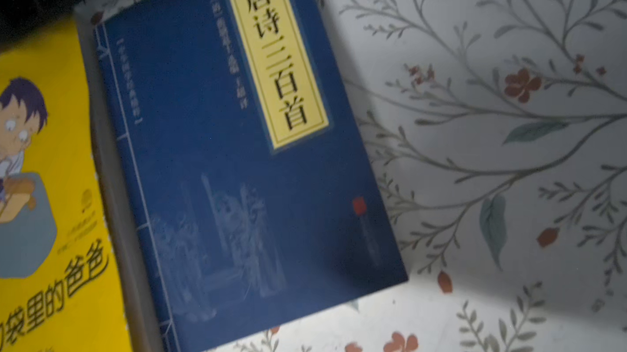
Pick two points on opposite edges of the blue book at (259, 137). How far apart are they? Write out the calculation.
True span ≈ 12.8 cm
Opposite edges: (126, 182), (350, 108)
Apparent span = sqrt((350 - 126)^2 + (182 - 108)^2) = 236 px
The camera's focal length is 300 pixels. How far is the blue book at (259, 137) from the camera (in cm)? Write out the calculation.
Depth = focal length * true span / apparent span = 300 * 12.8 / 236 = 16.3 cm
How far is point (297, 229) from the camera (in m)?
0.145
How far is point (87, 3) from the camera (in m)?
0.187
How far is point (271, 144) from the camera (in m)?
0.153
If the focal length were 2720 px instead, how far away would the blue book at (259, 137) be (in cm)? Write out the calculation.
Depth = focal length * true span / apparent span = 2720 * 12.8 / 236 = 147.5 cm
